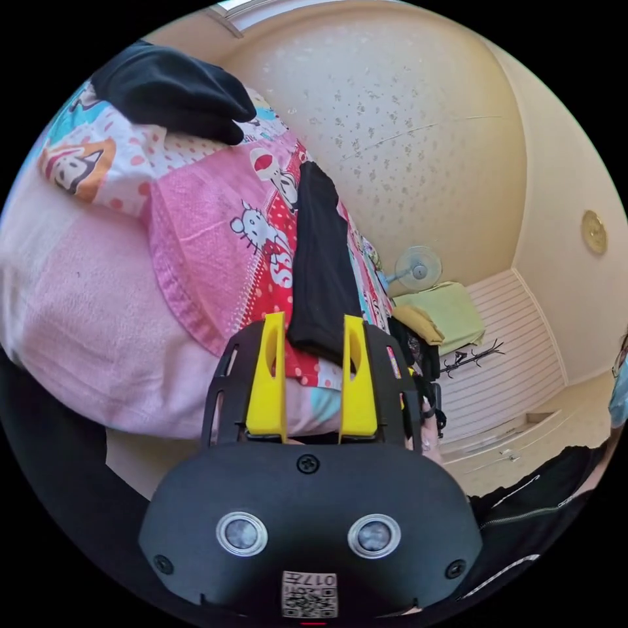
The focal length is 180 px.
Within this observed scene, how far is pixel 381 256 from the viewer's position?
1849 millimetres

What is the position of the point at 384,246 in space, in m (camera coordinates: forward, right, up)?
(1.757, 0.692, 0.765)

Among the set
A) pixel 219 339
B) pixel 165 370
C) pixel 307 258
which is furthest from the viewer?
pixel 307 258

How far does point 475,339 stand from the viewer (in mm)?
1923

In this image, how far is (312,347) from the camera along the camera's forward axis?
8.25 inches

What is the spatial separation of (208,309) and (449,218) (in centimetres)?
216.1

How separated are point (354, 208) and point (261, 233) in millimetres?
1550

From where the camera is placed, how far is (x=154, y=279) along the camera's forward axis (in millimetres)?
83

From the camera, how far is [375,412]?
67 millimetres

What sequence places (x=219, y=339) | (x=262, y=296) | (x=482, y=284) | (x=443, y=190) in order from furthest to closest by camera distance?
1. (x=482, y=284)
2. (x=443, y=190)
3. (x=262, y=296)
4. (x=219, y=339)

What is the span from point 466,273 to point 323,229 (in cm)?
264.6

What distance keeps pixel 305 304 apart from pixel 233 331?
107 mm

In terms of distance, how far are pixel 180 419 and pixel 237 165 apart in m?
0.328

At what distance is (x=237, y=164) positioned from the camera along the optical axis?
8.13 inches

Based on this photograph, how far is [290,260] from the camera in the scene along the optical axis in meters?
0.245

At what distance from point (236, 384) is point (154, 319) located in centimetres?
6.5

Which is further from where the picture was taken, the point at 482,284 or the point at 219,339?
the point at 482,284

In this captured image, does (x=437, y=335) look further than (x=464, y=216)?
No

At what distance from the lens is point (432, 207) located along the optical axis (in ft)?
4.421

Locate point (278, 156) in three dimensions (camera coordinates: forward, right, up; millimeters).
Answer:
(405, -114, 478)

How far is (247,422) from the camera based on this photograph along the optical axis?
0.206 feet

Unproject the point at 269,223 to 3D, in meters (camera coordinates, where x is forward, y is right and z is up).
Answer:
(0.240, -0.069, 0.140)

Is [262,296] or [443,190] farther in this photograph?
[443,190]
